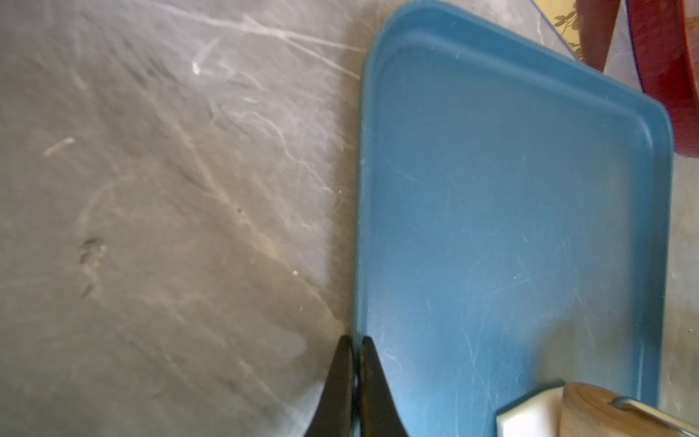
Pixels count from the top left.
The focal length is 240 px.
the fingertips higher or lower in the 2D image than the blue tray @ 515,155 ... lower
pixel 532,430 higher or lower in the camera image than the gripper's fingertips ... lower
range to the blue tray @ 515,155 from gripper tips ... 12 centimetres
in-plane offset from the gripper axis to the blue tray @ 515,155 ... 9 centimetres to the right, 5 centimetres up
